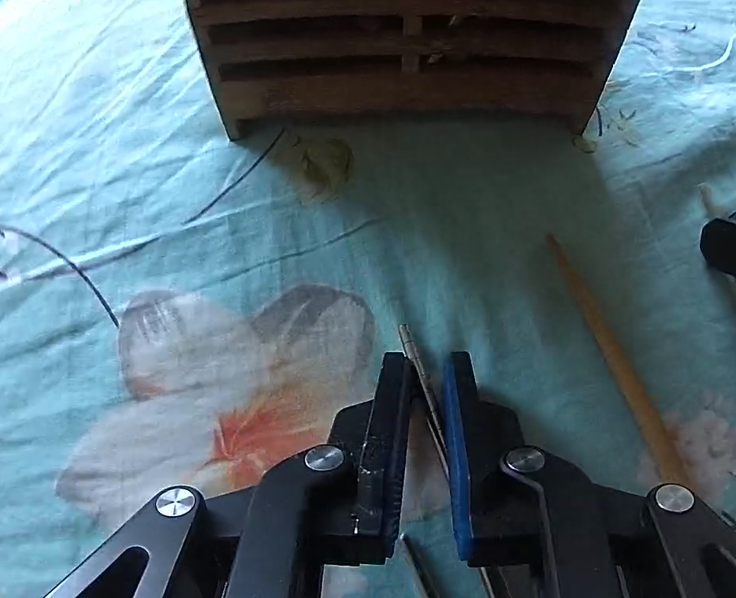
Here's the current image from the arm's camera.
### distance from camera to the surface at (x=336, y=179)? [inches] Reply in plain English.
I'd say 6in.

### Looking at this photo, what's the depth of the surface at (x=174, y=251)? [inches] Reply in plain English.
About 6in.

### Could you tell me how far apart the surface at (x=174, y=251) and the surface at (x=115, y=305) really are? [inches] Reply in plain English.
Looks like 1in.

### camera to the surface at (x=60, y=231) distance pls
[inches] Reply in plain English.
Roughly 6in from the viewpoint.

